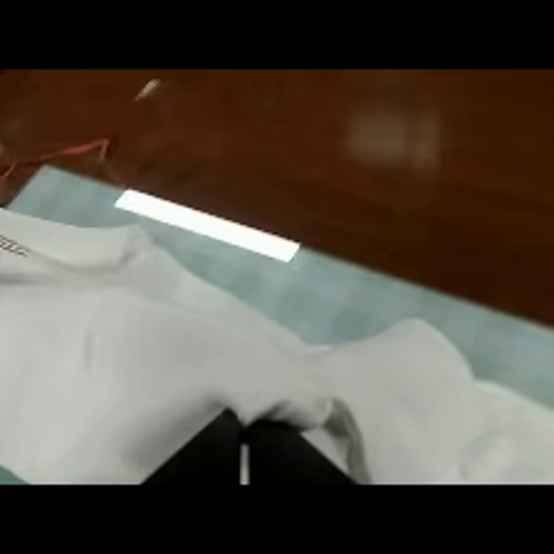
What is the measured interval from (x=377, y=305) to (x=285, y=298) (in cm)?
11.1

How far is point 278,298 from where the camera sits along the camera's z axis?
70.8cm

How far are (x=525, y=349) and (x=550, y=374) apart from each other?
34 mm

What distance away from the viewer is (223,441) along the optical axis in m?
0.157

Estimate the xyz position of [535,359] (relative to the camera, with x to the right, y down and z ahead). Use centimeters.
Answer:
(31.5, 5.6, 60.8)

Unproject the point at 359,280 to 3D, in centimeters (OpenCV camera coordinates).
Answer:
(14.7, -3.3, 69.9)

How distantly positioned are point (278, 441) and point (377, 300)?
54.8cm

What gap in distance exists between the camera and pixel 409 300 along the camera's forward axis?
67.3cm

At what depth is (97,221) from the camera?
82.7cm

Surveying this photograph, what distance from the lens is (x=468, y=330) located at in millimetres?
639

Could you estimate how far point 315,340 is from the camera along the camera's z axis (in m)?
0.670

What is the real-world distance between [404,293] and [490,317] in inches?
3.89

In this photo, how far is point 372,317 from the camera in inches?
26.42

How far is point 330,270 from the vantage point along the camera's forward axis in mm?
715

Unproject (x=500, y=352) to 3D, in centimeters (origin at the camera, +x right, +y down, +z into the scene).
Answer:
(28.4, 4.9, 62.1)

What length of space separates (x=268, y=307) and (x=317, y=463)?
0.562 metres

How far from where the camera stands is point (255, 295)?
0.716m
